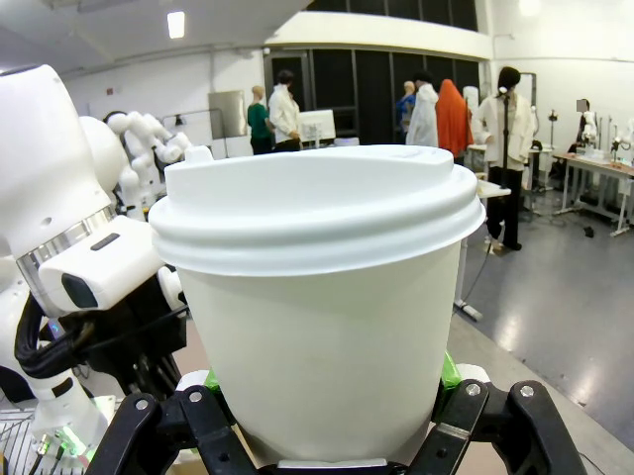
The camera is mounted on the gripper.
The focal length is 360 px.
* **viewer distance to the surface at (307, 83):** 596.1cm
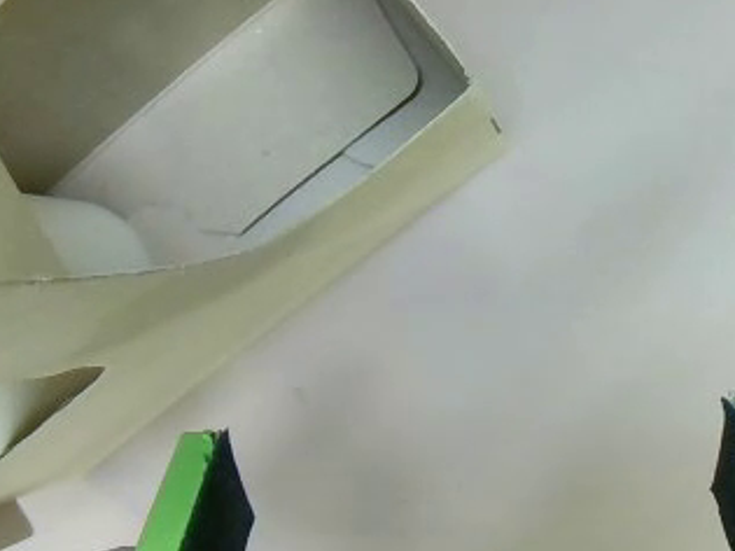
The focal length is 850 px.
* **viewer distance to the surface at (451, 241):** 24.6cm
